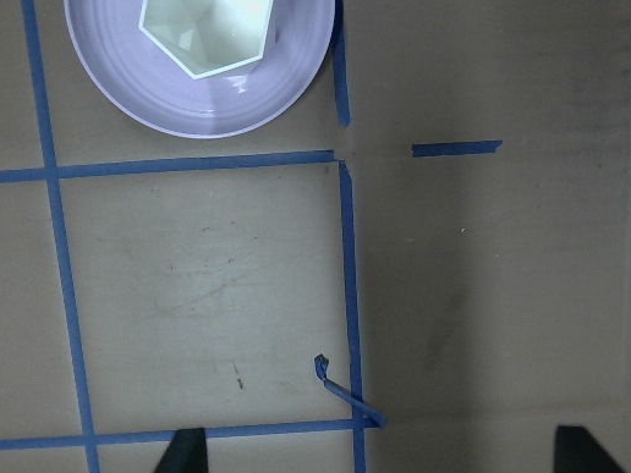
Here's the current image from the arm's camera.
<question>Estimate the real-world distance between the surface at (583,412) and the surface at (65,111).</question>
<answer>As the crow flies, the surface at (583,412) to the surface at (65,111) is 51.6 centimetres.</answer>
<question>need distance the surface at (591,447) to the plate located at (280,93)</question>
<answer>The distance of the surface at (591,447) from the plate located at (280,93) is about 36.6 centimetres.</answer>
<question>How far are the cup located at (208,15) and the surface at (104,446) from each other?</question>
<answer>From the cup located at (208,15) to the surface at (104,446) it is 38.6 centimetres.</answer>
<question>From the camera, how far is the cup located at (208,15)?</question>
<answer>The photo places the cup located at (208,15) at a depth of 44.2 centimetres.</answer>
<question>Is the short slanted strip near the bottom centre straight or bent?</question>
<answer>It is bent at its upper end.</answer>
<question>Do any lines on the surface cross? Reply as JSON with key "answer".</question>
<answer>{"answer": "yes"}</answer>
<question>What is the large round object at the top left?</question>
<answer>It is a pale lavender plate.</answer>
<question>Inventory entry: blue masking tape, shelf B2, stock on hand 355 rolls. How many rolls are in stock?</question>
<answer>There are 355 rolls in stock.</answer>
